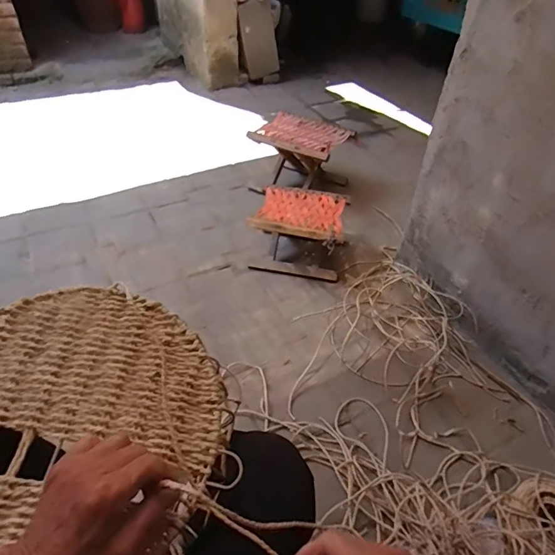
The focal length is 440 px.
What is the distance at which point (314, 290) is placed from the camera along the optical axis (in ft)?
4.41

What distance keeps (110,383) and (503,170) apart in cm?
92.1

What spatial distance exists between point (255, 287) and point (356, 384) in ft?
1.44

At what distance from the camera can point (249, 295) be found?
1324 mm

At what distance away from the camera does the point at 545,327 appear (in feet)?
3.27

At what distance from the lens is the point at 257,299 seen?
51.66 inches

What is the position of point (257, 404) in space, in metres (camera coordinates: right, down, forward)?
(-0.048, 0.303, 1.035)

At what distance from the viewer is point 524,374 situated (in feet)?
3.56

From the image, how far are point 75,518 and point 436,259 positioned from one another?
115.2cm

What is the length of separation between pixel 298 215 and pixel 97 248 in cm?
67.9

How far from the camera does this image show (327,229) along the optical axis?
1.27 metres

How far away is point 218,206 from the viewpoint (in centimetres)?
162.5

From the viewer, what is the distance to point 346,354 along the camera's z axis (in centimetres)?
115.0

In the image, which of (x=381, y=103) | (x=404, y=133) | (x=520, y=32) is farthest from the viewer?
(x=381, y=103)

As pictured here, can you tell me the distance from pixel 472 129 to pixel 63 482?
1.04 meters

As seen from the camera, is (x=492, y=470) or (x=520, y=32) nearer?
(x=520, y=32)

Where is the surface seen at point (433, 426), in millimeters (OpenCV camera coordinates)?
(361, 347, 1011)

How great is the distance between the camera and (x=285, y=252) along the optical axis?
145.5cm

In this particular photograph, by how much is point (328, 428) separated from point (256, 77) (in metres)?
2.26

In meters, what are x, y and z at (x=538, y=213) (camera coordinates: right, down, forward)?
(0.557, -0.136, 0.930)

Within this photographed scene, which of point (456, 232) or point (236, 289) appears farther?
point (236, 289)

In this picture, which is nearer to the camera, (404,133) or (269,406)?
(269,406)

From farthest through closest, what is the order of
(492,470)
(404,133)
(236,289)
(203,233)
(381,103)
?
1. (381,103)
2. (404,133)
3. (203,233)
4. (236,289)
5. (492,470)
